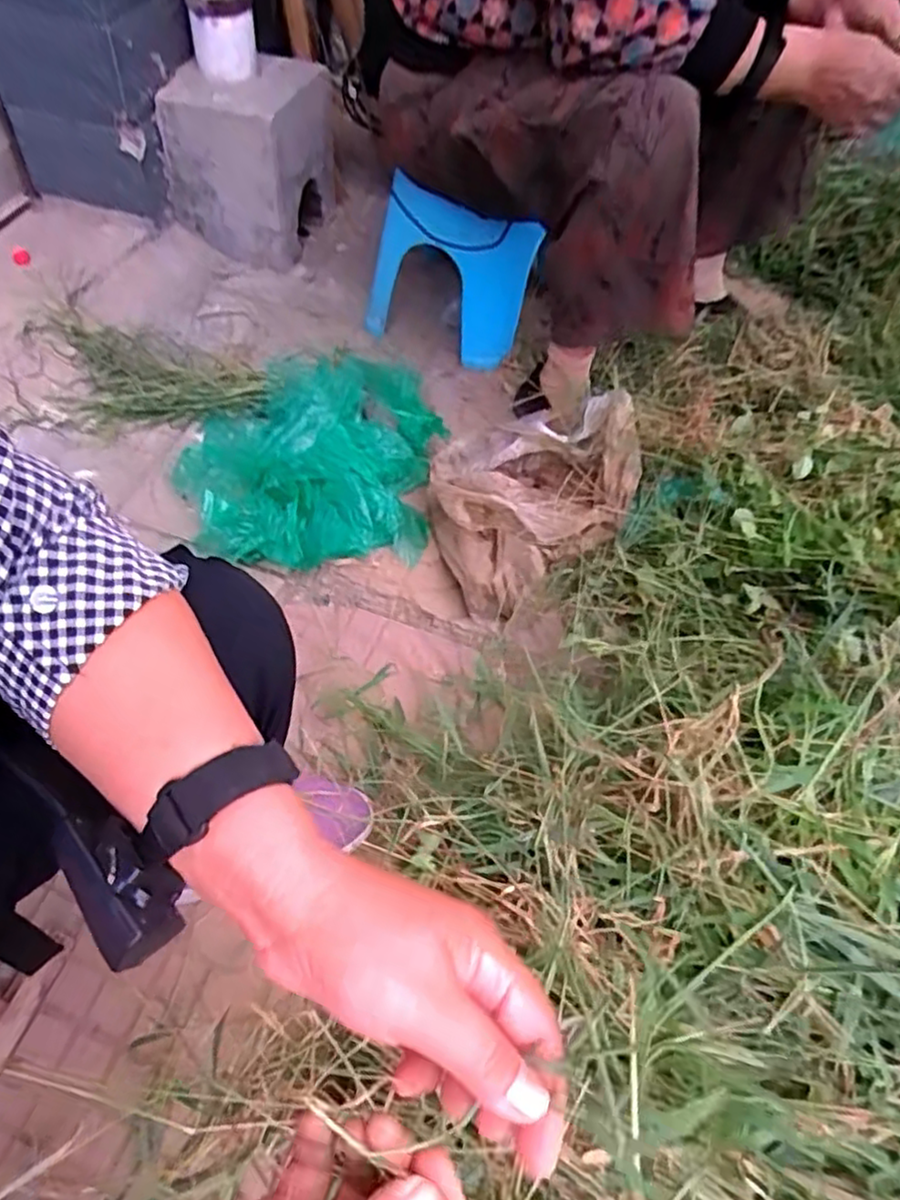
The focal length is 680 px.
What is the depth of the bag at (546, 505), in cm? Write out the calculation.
Opposite edges: (432, 536), (642, 470)
Actual size: about 31.3 cm
Size in pixels = sqrt((642 - 432)^2 + (536 - 470)^2) = 220 px
Distance = focal length * actual size / size in pixels = 680 * 31.3 / 220 = 96.7 cm
